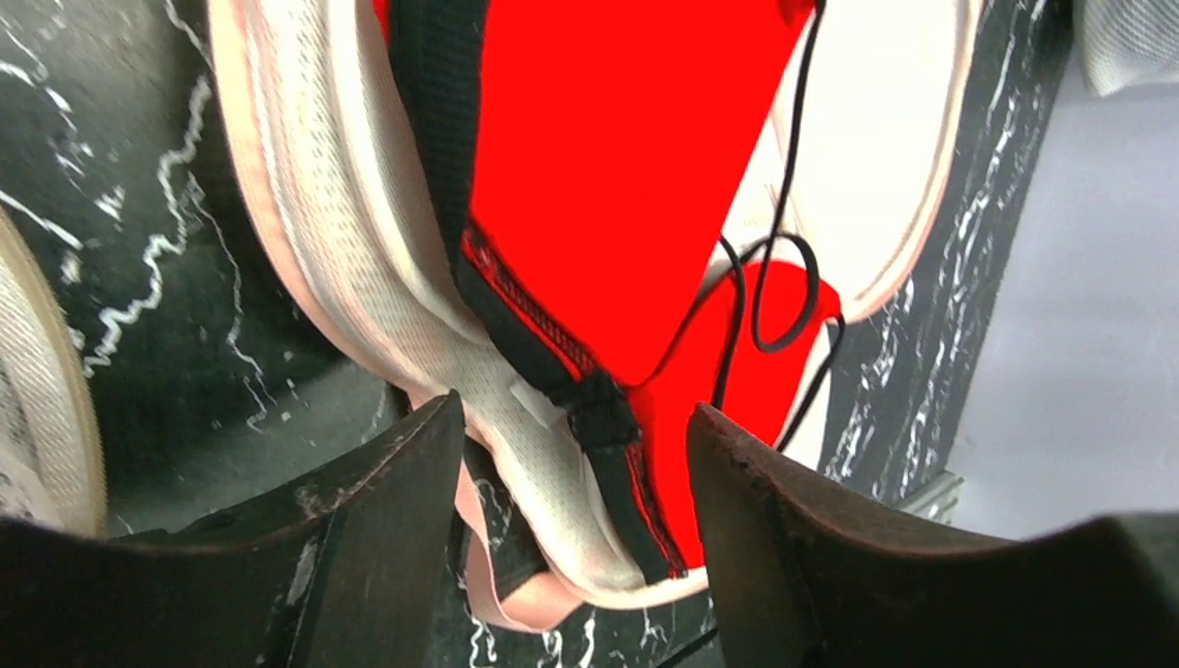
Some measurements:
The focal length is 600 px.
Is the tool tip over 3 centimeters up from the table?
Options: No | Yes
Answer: Yes
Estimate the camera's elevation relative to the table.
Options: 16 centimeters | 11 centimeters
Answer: 16 centimeters
